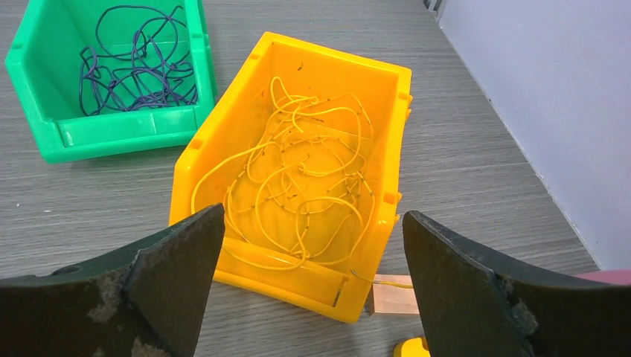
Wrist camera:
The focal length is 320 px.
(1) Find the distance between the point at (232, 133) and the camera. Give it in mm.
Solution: 214mm
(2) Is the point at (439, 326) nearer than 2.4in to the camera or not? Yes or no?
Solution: no
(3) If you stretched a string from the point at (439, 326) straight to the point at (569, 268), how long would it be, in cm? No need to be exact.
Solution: 22cm
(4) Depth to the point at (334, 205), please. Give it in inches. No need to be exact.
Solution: 10in
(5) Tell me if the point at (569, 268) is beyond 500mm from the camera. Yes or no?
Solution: no
